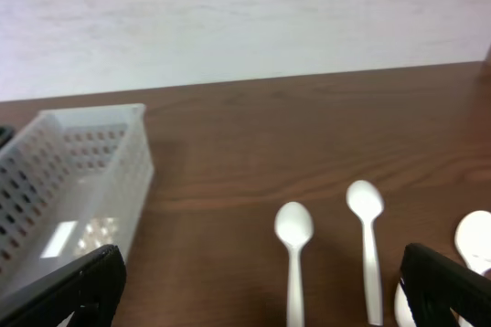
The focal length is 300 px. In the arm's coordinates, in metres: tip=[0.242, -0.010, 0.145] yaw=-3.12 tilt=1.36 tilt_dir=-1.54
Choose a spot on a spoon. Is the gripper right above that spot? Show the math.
Spoon: at (293, 226)
Where the gripper would land: below the image
Offset right in the image: about 0.026 m
Offset up in the image: about 0.148 m
Image right, in the arm's axes = (cos(yaw), sin(yaw)) = (cos(-3.12), sin(-3.12)) = (-1.000, -0.022)
Image up, in the arm's axes = (-sin(yaw), cos(yaw)) = (0.022, -1.000)
Move = offset right * image right + offset up * image up = 0.026 * (-1.000, -0.022) + 0.148 * (0.022, -1.000) = (-0.023, -0.149) m
New position = tip + move = (0.242, -0.010) + (-0.023, -0.149) = (0.219, -0.159) m
Length of the move = sqrt((-0.023)^2 + (-0.149)^2) = 0.151 m
Lined up (within 0.02 m)? 0.151 >= 0.02, so no
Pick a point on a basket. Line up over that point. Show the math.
Basket: at (57, 191)
Where the gripper would land: below the image
Offset right in the image: about -0.245 m
Offset up in the image: about 0.200 m
Image right, in the arm's axes = (cos(yaw), sin(yaw)) = (cos(-3.12), sin(-3.12)) = (-1.000, -0.022)
Image up, in the arm's axes = (-sin(yaw), cos(yaw)) = (0.022, -1.000)
Move = offset right * image right + offset up * image up = -0.245 * (-1.000, -0.022) + 0.200 * (0.022, -1.000) = (0.249, -0.195) m
New position = tip + move = (0.242, -0.010) + (0.249, -0.195) = (0.491, -0.205) m
Length of the move = sqrt(0.249^2 + (-0.195)^2) = 0.316 m
Lined up before the move (within 0.02 m)? 0.316 >= 0.02, so no
